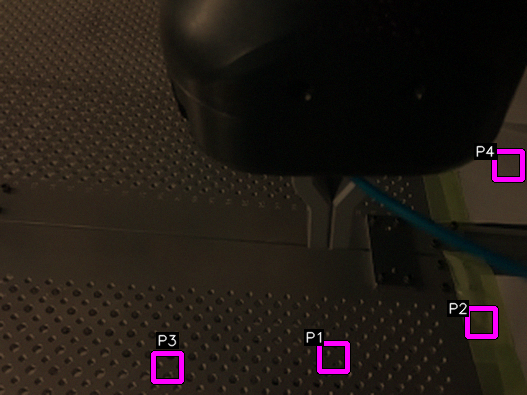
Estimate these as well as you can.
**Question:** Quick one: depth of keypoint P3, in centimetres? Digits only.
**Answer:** 46.5

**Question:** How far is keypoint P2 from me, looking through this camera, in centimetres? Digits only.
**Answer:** 52.6

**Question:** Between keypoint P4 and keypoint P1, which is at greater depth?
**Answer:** keypoint P4

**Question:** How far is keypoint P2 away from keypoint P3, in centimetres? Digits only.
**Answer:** 33.1

